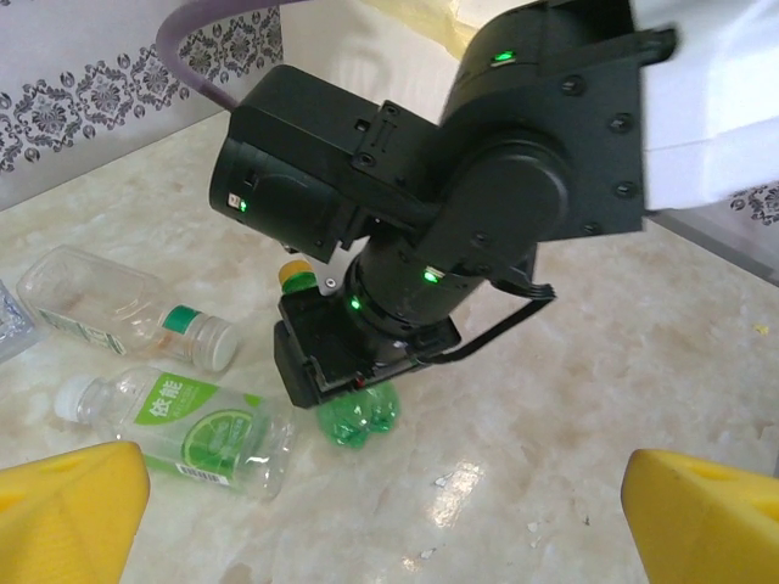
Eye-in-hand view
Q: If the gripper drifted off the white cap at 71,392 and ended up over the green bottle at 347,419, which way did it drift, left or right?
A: Right
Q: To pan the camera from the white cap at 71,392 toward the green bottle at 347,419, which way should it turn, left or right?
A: Right
